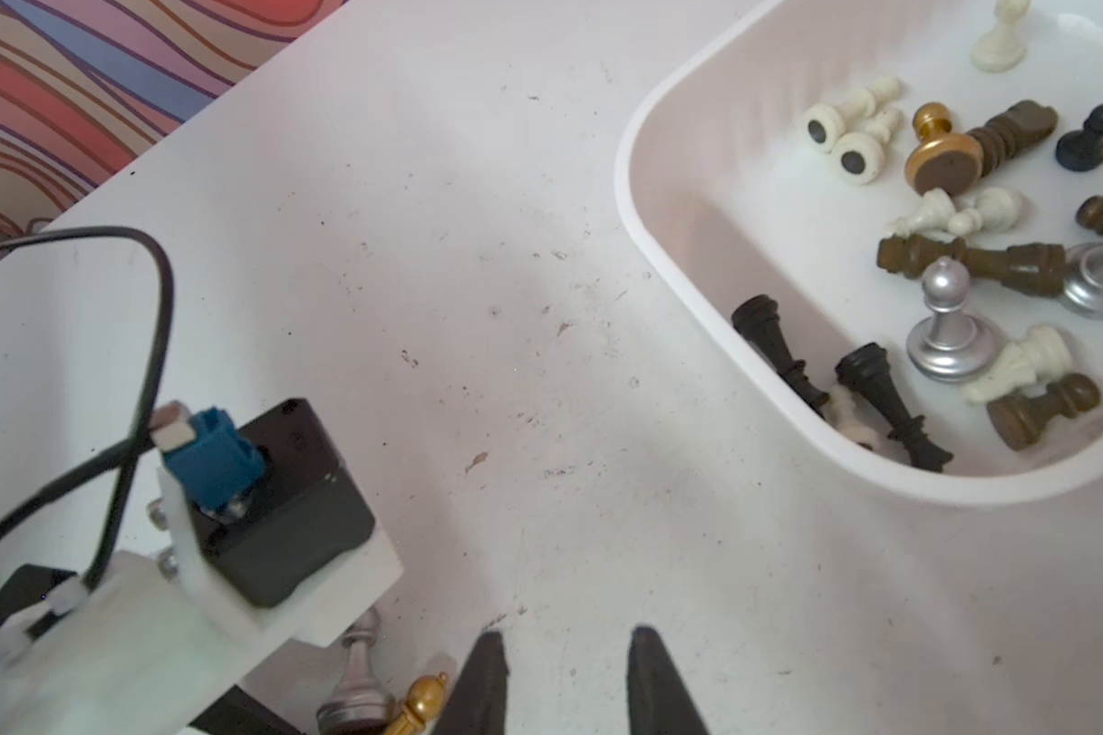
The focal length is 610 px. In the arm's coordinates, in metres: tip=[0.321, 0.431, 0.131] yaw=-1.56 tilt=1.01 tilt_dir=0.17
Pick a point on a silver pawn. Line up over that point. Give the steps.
Silver pawn: pixel (953, 343)
Going straight down, the gripper lands at: (667, 676)
Error right in the image: about 0.104 m
Error up in the image: about 0.091 m
Image right, in the arm's axes = (cos(yaw), sin(yaw)) = (cos(-1.56), sin(-1.56)) = (0.011, -1.000)
Image up, in the arm's axes = (-sin(yaw), cos(yaw)) = (1.000, 0.011)
Move = error right * image right + error up * image up = 0.104 * (0.011, -1.000) + 0.091 * (1.000, 0.011) = (0.092, -0.103) m
Goal = tip + move = (0.321, 0.431) + (0.092, -0.103) = (0.413, 0.328) m
Length of the move = sqrt(0.092^2 + (-0.103)^2) = 0.138 m
Lined up already (within 0.02 m)? 0.138 >= 0.02, so no
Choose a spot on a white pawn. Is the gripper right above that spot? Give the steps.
White pawn: pixel (995, 53)
Going straight down, the gripper lands at: (667, 676)
Error right in the image: about 0.156 m
Error up in the image: about 0.216 m
Image right, in the arm's axes = (cos(yaw), sin(yaw)) = (cos(-1.56), sin(-1.56)) = (0.011, -1.000)
Image up, in the arm's axes = (-sin(yaw), cos(yaw)) = (1.000, 0.011)
Move = error right * image right + error up * image up = 0.156 * (0.011, -1.000) + 0.216 * (1.000, 0.011) = (0.218, -0.154) m
Goal = tip + move = (0.321, 0.431) + (0.218, -0.154) = (0.539, 0.277) m
Length of the move = sqrt(0.218^2 + (-0.154)^2) = 0.267 m
Lined up (within 0.02 m)? 0.267 >= 0.02, so no
